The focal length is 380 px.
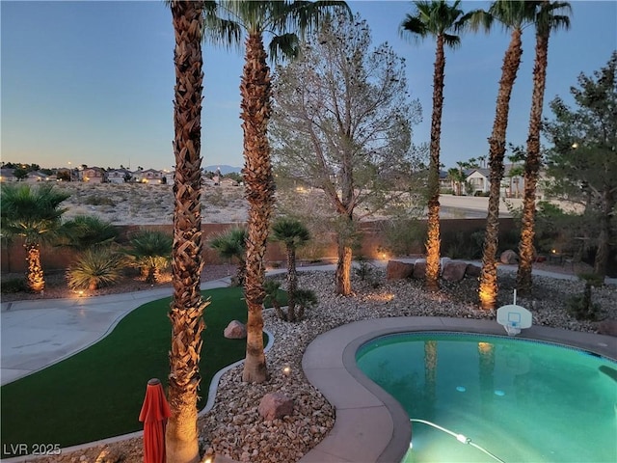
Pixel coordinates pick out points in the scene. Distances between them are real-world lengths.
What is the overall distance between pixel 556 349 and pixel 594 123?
9125 mm

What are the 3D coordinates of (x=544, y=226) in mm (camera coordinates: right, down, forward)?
(9362, -211, 15164)

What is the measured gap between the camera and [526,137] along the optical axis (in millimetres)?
12578

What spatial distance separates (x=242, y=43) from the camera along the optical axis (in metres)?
7.55

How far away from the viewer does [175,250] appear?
4406mm

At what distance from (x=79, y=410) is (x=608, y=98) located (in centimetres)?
1804

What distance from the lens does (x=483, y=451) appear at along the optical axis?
607 centimetres

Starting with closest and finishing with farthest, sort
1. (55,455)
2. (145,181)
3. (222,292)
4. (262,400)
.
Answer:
(55,455) < (262,400) < (222,292) < (145,181)

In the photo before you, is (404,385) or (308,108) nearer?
(404,385)

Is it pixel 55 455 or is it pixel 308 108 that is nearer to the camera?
pixel 55 455

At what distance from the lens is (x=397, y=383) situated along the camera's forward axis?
841cm

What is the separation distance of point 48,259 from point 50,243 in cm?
269

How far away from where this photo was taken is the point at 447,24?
39.9ft

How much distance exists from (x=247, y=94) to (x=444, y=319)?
858 centimetres

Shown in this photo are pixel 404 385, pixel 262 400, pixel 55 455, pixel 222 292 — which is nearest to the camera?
pixel 55 455

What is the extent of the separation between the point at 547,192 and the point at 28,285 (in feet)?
64.3

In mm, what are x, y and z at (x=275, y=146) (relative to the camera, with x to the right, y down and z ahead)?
(-1058, -2713, 12141)

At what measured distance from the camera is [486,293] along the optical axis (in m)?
12.1

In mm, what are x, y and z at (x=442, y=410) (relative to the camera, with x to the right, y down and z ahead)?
(2559, 3427, 7316)

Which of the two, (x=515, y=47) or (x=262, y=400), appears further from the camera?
(x=515, y=47)

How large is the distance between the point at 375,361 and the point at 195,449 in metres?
5.37

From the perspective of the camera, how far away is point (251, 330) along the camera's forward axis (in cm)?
712

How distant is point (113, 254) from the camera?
49.3 ft
